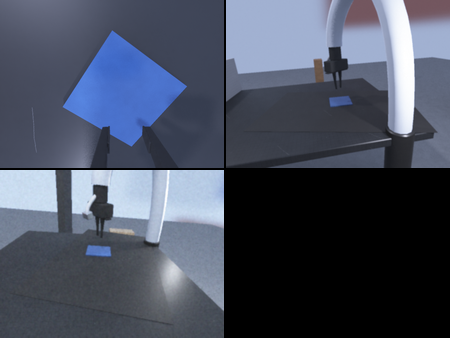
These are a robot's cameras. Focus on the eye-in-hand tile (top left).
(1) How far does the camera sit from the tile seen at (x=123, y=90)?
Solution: about 15.8 centimeters
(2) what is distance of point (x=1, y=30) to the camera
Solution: about 14.1 centimeters
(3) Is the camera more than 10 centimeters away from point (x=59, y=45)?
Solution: yes
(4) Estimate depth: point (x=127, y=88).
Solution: about 15.8 centimeters
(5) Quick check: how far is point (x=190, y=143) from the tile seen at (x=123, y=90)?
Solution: about 12.5 centimeters
